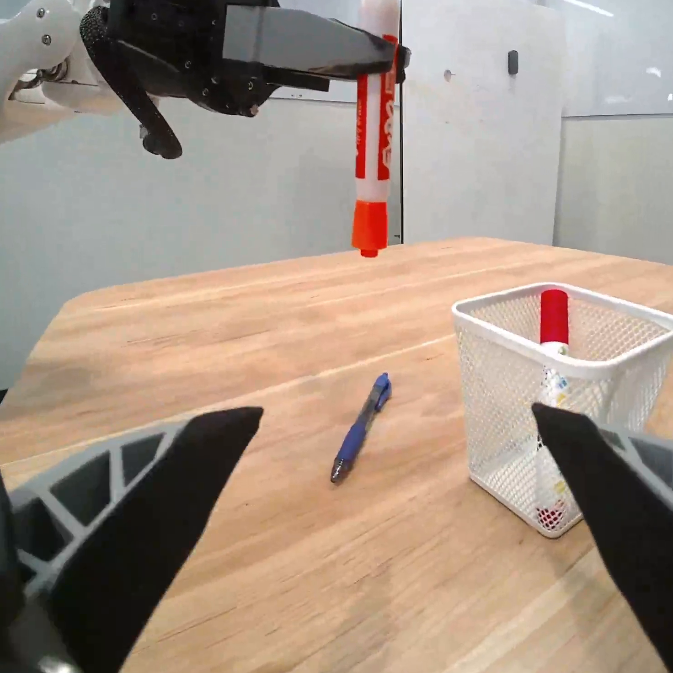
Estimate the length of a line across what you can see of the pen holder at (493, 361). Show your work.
Actual size ≈ 13.5 cm
Edges: (493, 495), (581, 289)
Apparent size = √((581 − 493)² + (495 − 289)²) = 224 px
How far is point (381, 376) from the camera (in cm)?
38.5
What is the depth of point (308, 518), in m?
0.24
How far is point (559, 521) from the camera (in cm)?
21.6
